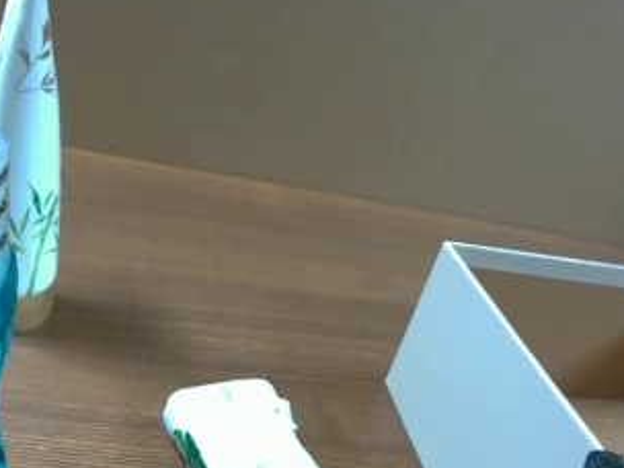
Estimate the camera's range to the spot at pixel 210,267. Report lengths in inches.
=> 18.7
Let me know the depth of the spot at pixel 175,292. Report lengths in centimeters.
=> 43.9
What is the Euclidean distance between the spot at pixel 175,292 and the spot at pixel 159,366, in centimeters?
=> 7.6
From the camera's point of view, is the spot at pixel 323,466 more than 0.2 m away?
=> Yes
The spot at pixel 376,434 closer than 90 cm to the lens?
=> Yes
